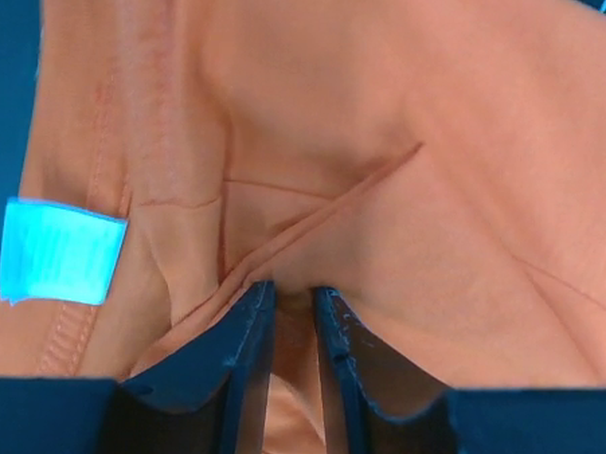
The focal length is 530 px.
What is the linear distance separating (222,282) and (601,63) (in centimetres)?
11.2

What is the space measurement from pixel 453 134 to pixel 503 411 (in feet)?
0.36

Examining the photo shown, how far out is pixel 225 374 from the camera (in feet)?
0.27

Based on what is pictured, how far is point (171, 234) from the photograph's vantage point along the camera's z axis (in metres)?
0.13

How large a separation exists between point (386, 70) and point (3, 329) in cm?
13.2

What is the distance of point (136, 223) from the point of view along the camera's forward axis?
0.438 ft

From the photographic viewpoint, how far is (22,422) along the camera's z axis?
1.29 inches

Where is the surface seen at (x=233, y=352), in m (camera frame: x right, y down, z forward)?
(-0.012, 0.022, 0.092)

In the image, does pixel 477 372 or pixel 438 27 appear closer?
pixel 438 27

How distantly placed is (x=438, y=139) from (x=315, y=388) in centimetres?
7.7

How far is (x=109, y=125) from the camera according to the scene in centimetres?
12.9

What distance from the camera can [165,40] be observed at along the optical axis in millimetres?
122

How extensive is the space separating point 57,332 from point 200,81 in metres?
0.08

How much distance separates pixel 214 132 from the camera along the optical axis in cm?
12.9

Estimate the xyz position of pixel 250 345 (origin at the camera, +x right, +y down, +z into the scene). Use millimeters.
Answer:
(-10, 23, 99)

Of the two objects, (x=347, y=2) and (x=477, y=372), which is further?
(x=477, y=372)

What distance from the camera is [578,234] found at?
0.469 feet

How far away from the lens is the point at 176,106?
125 mm

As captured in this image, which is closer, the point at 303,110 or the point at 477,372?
the point at 303,110

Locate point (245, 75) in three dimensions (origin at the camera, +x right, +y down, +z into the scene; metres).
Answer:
(-0.014, -0.037, 0.127)

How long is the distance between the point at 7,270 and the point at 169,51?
7.5 centimetres
